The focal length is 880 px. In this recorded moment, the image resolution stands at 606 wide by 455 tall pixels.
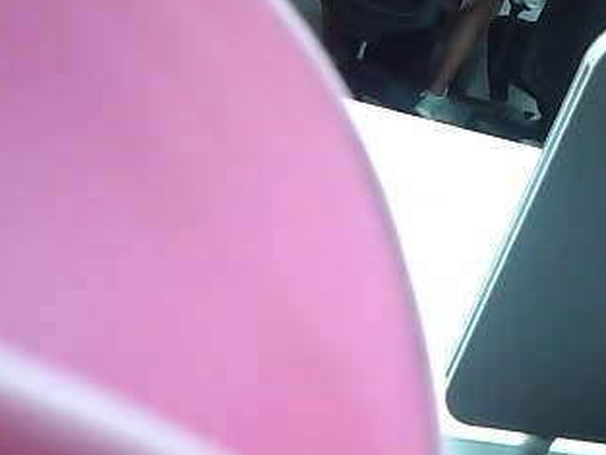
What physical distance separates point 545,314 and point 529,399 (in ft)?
0.260

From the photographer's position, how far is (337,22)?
10.673ft

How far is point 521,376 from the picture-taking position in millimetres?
637

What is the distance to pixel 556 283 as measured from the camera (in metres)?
0.598

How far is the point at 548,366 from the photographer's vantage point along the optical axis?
63.5 centimetres

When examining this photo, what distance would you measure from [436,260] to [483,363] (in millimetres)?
312

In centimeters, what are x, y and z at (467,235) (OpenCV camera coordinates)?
(19.0, 0.9, 100.6)

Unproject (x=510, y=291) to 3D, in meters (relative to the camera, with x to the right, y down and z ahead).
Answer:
(0.143, 0.044, 0.597)

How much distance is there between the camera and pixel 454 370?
24.76 inches

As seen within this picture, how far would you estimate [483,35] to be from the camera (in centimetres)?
361.4

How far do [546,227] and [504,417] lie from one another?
0.547ft

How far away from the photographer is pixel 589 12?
2049mm

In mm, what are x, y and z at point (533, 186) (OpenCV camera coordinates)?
(151, -27, 566)

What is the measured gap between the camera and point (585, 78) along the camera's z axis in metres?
0.527

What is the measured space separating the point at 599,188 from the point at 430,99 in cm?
299.0

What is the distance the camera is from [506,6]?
11.657 ft
